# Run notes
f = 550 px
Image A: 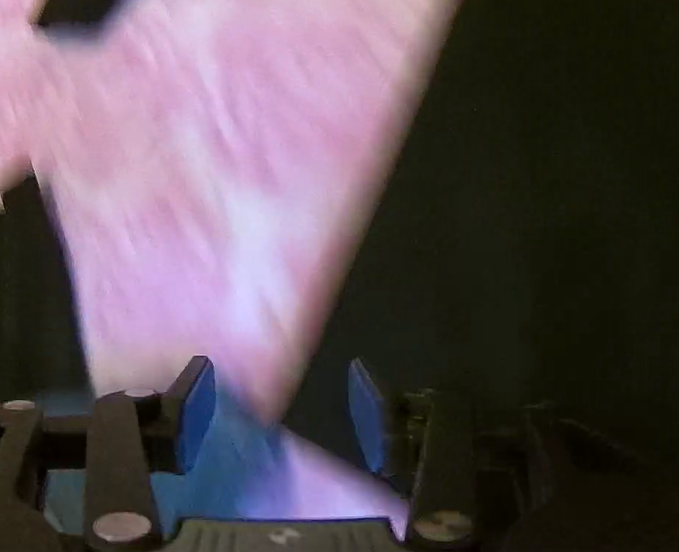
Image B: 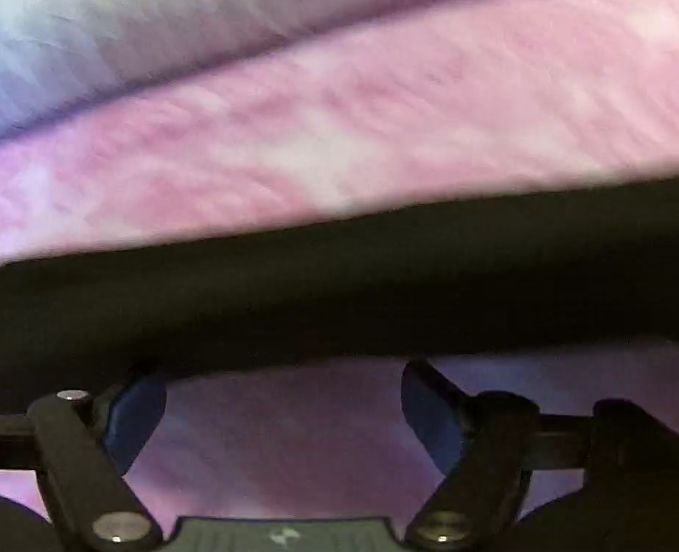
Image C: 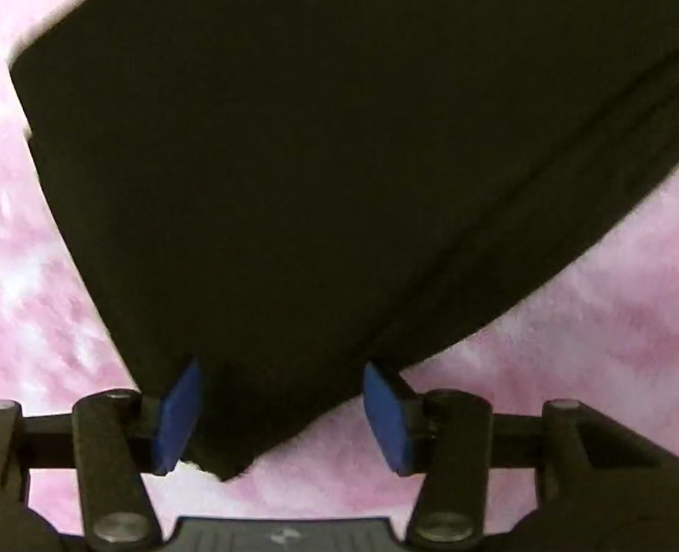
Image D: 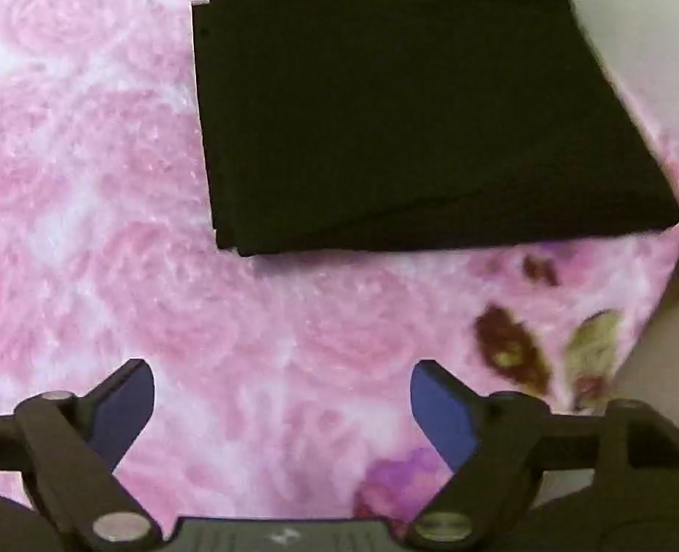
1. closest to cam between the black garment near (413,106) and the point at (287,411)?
The point at (287,411)
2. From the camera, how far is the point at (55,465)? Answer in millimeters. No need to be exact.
Around 74 mm
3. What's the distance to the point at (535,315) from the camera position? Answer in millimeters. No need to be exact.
Around 365 mm
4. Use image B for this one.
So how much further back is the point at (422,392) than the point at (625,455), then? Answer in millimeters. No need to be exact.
Around 38 mm
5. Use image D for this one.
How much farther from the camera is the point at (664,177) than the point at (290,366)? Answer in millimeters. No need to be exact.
Around 78 mm
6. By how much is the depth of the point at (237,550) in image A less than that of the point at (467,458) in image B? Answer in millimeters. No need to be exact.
22 mm
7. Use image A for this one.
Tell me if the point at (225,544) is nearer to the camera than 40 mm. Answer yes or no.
No
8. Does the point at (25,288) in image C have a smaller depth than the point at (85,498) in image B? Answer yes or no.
No
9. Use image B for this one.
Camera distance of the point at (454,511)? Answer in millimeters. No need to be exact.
Around 68 mm
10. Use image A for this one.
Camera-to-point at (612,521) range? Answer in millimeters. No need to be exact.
Around 61 mm
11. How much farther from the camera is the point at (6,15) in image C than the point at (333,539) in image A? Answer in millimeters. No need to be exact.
306 mm
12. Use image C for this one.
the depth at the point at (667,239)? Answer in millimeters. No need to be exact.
Around 198 mm
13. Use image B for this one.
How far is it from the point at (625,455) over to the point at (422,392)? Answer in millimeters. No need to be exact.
Around 49 mm
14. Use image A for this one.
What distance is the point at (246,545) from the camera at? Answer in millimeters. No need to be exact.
Around 61 mm
